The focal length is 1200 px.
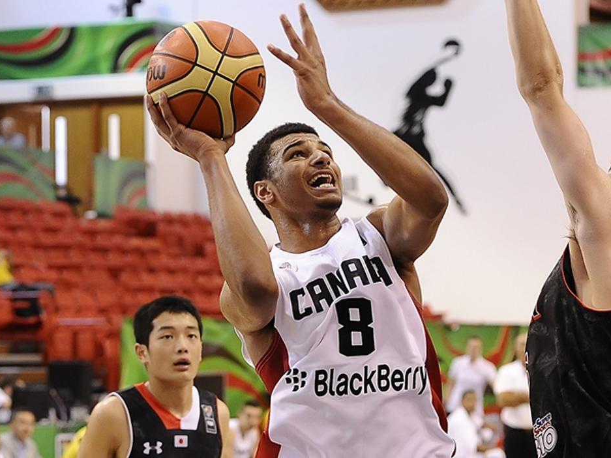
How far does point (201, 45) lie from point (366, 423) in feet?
3.97

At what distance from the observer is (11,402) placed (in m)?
10.3

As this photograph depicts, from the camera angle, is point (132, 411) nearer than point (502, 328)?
Yes

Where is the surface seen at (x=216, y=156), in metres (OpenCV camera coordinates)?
(-0.25, -0.21, 3.41)

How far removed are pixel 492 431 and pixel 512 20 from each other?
31.3 ft

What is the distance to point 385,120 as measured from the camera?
58.0 ft

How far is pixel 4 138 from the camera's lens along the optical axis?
18.6 meters

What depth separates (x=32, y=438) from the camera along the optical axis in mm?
8397

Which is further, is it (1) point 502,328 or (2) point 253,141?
(2) point 253,141

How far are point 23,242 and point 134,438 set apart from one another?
11.3m

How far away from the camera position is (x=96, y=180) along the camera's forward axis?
58.4 feet

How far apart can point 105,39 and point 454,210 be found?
6.42 metres

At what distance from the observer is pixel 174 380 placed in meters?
4.76

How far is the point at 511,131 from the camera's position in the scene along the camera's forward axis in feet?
55.9

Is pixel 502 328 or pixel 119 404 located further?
pixel 502 328

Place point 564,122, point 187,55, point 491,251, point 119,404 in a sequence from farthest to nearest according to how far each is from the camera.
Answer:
point 491,251 → point 119,404 → point 187,55 → point 564,122

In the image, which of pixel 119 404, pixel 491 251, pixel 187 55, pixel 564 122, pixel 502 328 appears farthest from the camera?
pixel 491 251

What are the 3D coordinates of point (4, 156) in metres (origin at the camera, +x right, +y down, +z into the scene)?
(-4.20, -1.02, 16.87)

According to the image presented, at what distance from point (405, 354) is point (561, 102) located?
88 centimetres

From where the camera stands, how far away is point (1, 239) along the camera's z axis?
1538 cm

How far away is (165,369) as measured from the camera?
4.76m

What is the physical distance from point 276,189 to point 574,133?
101 centimetres

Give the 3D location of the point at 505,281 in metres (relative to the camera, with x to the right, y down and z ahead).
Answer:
(2.84, 0.75, 17.02)
